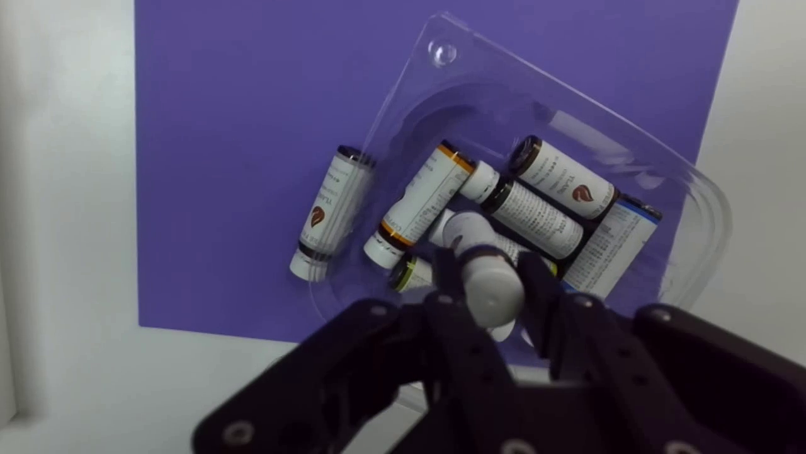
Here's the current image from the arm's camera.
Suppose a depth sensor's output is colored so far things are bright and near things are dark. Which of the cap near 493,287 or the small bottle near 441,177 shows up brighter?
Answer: The small bottle.
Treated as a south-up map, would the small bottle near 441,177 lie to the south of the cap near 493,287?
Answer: Yes.
